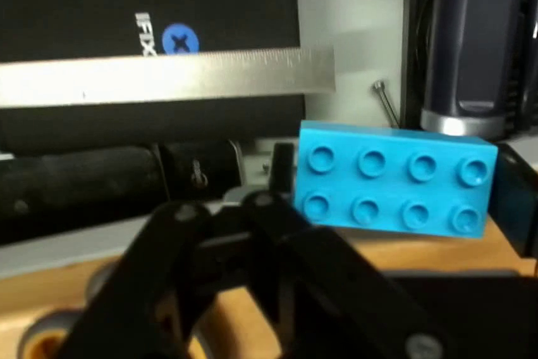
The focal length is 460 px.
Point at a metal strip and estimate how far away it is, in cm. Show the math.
Location: (268, 71)
Opposite edges: (116, 57), (118, 103)
Size in pixels = √((118 - 116)² + (103 - 57)²) = 46 px
Physical size ≈ 2.7 cm
Depth = focal length × physical size / size in pixels = 460 × 2.7 / 46 = 27.0 cm
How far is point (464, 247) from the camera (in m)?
0.170
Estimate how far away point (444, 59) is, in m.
0.269
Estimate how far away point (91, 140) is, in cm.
28.8
